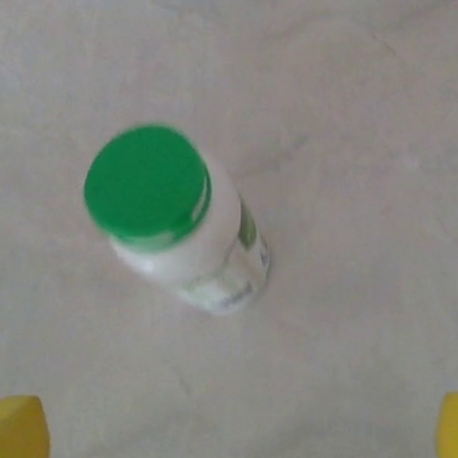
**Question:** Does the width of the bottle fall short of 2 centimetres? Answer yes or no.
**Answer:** No

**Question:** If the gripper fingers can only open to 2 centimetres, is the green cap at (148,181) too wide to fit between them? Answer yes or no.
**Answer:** Yes

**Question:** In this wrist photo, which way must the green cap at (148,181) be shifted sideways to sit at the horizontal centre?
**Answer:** right

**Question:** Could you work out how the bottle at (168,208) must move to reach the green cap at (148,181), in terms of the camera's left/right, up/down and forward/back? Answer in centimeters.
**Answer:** left 0.7, then up 0.9, then forward 0.4

